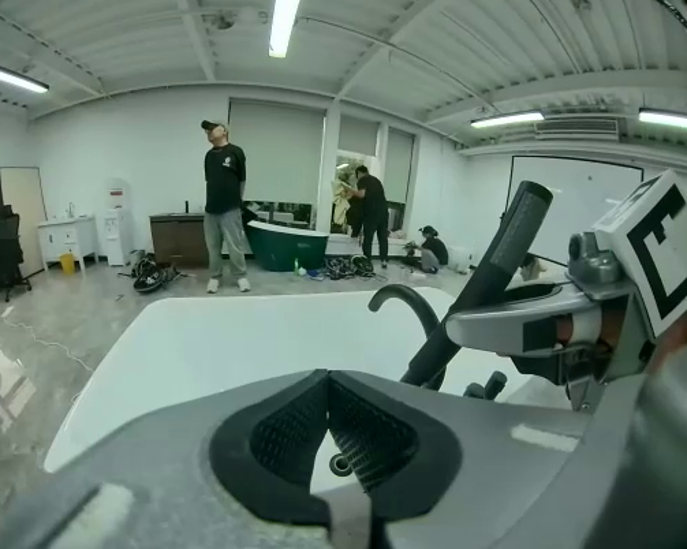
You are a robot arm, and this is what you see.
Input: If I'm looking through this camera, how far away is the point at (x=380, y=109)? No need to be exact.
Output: About 110 in.
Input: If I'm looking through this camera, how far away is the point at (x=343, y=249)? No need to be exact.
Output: About 139 in.
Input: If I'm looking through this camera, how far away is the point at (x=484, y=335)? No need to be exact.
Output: About 5 in.
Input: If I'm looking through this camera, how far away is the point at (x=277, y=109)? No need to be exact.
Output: About 99 in.
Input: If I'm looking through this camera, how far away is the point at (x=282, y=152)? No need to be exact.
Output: About 110 in.
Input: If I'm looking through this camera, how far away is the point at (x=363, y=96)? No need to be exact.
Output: About 102 in.
